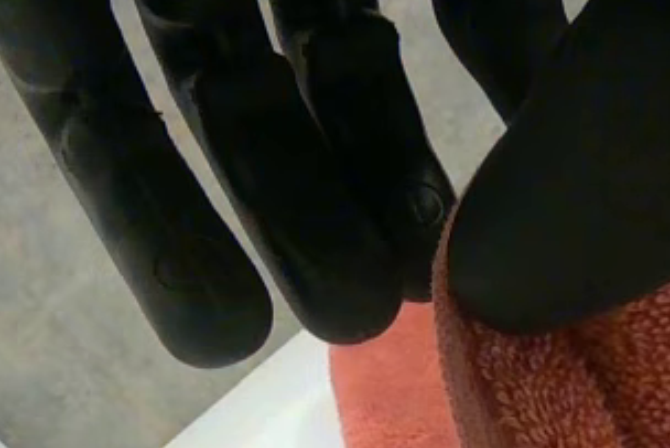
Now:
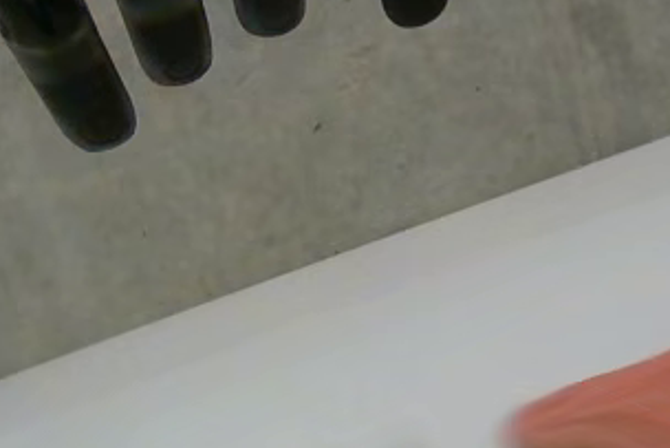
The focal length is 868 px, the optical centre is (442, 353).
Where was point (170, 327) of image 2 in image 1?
[281, 359]
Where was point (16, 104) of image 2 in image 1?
[60, 194]
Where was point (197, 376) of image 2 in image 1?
[329, 390]
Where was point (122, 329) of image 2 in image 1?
[234, 381]
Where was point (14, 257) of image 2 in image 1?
[108, 345]
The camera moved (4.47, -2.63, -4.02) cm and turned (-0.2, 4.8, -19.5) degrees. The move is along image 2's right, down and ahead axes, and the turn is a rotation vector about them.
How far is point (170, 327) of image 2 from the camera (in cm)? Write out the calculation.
Match in image 1: (281, 359)
Lens distortion: small
Corrected for the turn = (281, 359) rotated by (0.2, -4.8, 19.5) degrees = (214, 289)
Disparity in x = 214 - 170 = 44 px
Pixels from centre = 214 - 442 = -228 px
Depth = (focal length * move right - pixels from centre * move ahead) / disparity = (868 * 4.47 - (-228) * (-4.02)) / 44 = (3879.96 - 916.56) / 44 = 2963.4 / 44 = 67.4 cm
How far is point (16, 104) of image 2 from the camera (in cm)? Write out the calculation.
Match in image 1: (60, 194)
Lens distortion: small
Corrected for the turn = (60, 194) rotated by (0.2, -4.8, 19.5) degrees = (51, 49)
Disparity in y = 49 - 104 = -55 px
Pixels from centre = 49 - 353 = -304 px
Depth = (focal length * move down - pixels from centre * move ahead) / disparity = (868 * (-2.63) - (-304) * (-4.02)) / (-55) = (-2282.84 - 1222.08) / (-55) = -3504.92 / (-55) = 63.7 cm
